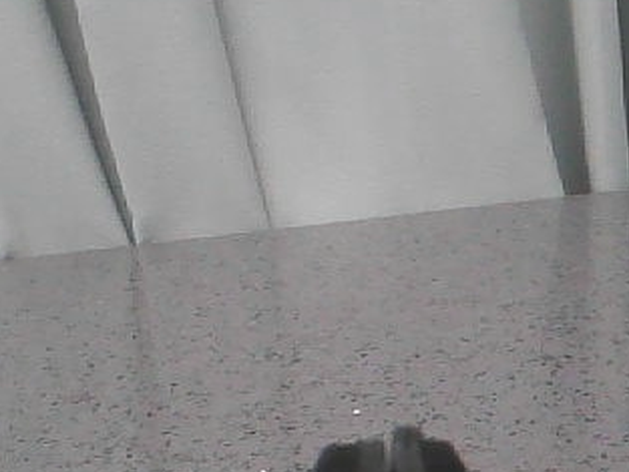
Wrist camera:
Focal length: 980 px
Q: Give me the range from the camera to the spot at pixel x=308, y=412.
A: 379 mm
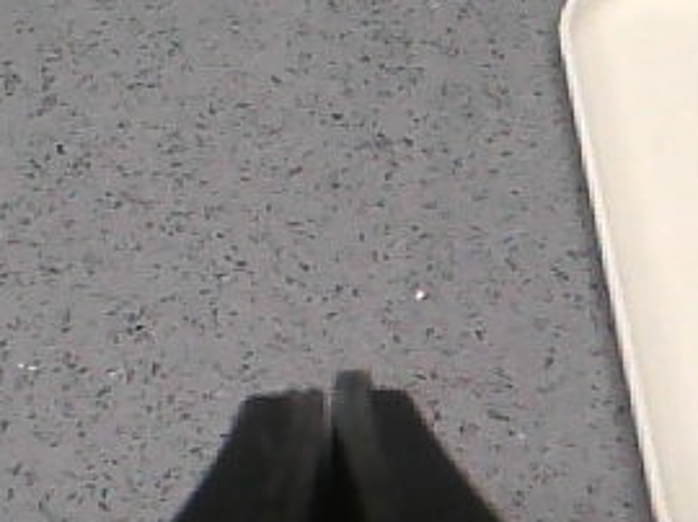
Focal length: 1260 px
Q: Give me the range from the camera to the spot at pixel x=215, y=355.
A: 361 mm
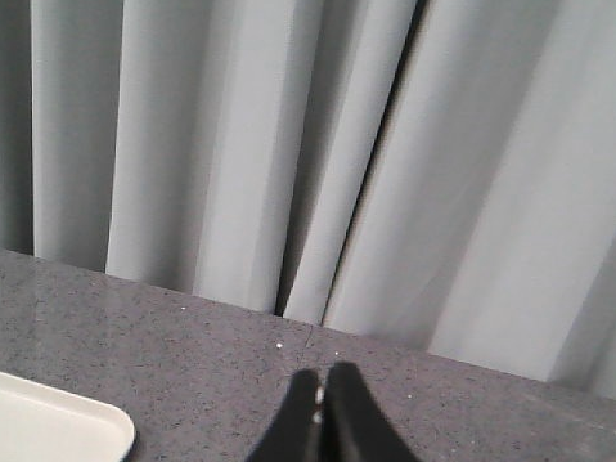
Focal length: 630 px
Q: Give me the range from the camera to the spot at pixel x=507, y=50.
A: 559 mm
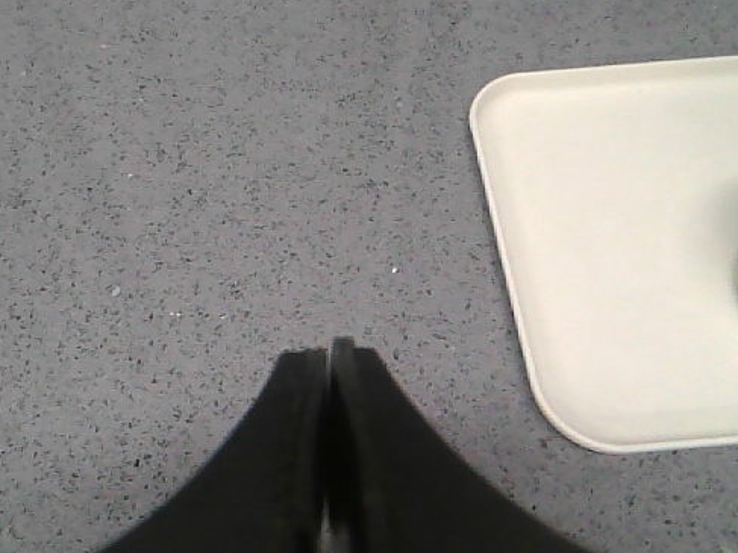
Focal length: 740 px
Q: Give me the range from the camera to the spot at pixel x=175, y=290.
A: 379 mm
